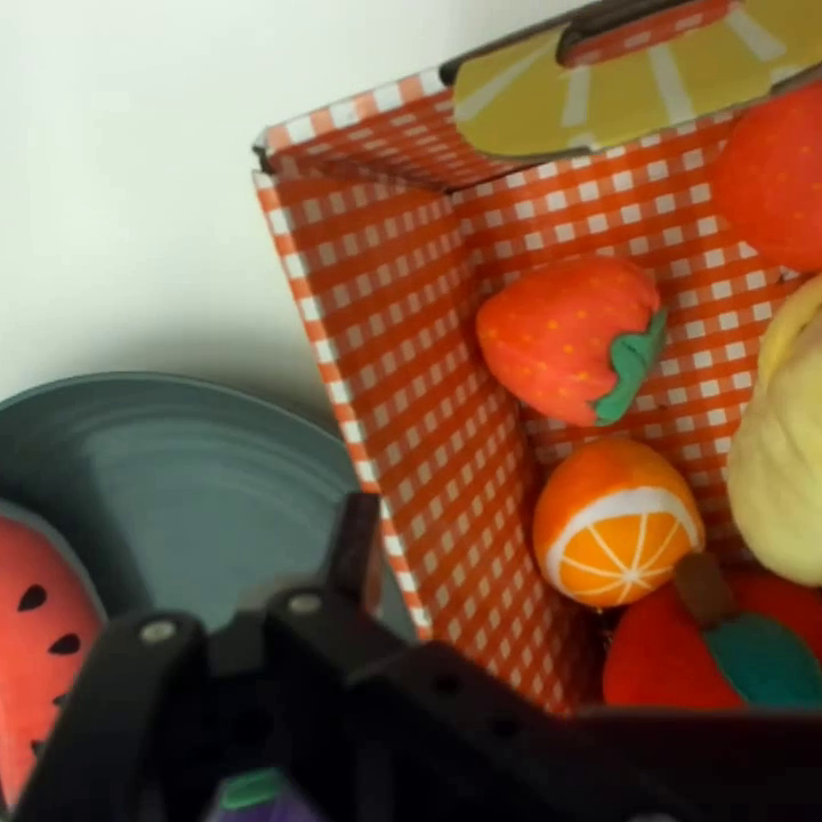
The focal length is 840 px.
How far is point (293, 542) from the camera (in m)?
0.332
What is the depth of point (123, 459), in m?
0.331
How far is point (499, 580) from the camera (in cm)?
25.6
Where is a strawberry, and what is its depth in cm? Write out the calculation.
Position in the image: (572, 327)
Opposite edges: (502, 290), (647, 372)
Apparent size = sqrt((647 - 502)^2 + (372 - 290)^2) = 167 px
Physical size ≈ 4.8 cm
Distance from the camera = focal length * physical size / apparent size = 840 * 4.8 / 167 = 24.1 cm
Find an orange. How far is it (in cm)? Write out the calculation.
Position in the image: (618, 523)
Opposite edges: (551, 585), (670, 466)
Apparent size = sqrt((670 - 551)^2 + (585 - 466)^2) = 168 px
Physical size ≈ 5.3 cm
Distance from the camera = focal length * physical size / apparent size = 840 * 5.3 / 168 = 26.5 cm
